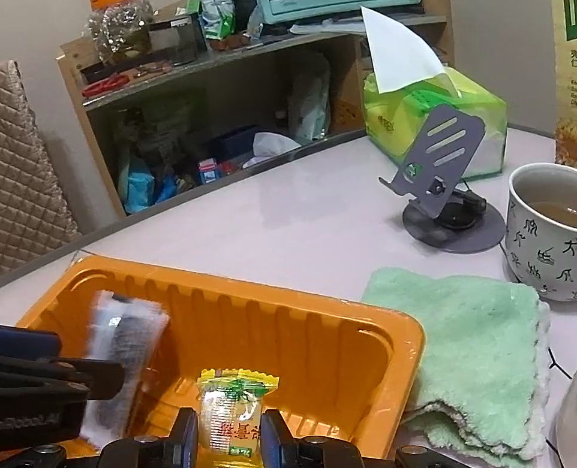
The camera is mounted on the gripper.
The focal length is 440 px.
Query: Let me know the depth of the tea mug. (in m) Digits only.
Result: 0.228
Query: Locate the yellow candy and estimate the distance from the camera (m).
Result: 232,426, 0.133 metres
